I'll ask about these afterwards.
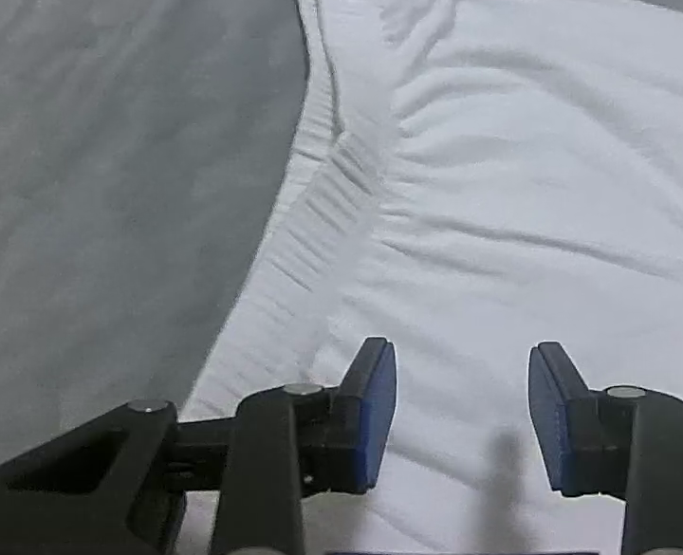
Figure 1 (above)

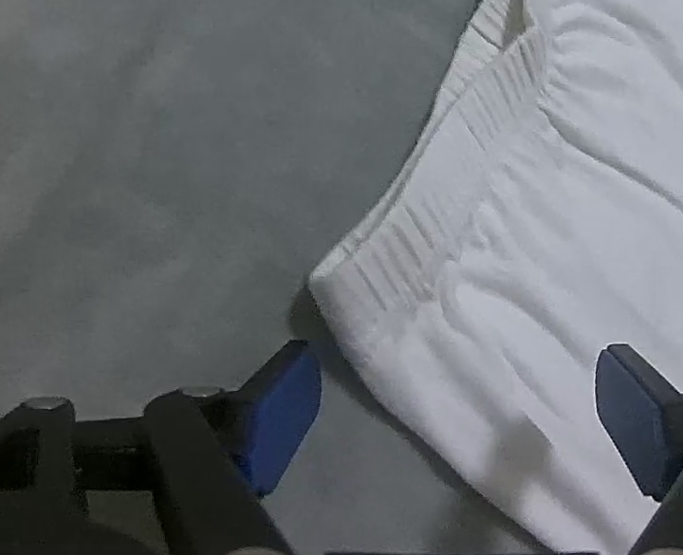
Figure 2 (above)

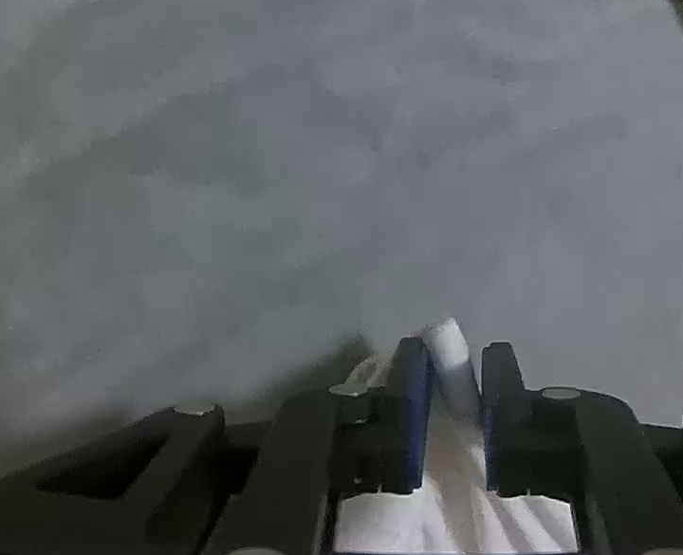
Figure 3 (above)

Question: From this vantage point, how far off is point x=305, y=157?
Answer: 17.5 cm

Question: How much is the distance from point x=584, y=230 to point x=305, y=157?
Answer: 11.1 cm

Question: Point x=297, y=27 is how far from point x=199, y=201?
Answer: 5.3 cm

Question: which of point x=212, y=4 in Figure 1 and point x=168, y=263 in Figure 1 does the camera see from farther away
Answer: Point x=212, y=4 in Figure 1

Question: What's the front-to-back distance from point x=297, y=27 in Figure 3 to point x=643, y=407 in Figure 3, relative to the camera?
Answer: 8.0 cm

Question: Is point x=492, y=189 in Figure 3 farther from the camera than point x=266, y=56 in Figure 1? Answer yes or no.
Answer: No

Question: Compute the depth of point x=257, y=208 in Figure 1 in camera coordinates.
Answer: 21.5 cm

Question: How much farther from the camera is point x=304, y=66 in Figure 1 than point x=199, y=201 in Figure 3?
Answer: 8.7 cm

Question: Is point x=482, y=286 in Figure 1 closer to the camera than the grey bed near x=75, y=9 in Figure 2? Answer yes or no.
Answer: No

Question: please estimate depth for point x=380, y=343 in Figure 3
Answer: 18.8 cm

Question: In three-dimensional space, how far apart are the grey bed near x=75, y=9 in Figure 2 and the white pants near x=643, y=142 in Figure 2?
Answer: 20.7 cm

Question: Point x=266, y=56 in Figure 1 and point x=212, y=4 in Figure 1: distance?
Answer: 3.4 cm

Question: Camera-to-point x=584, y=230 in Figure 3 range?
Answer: 23.4 cm

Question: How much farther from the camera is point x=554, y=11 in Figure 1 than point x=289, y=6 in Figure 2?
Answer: 8.8 cm

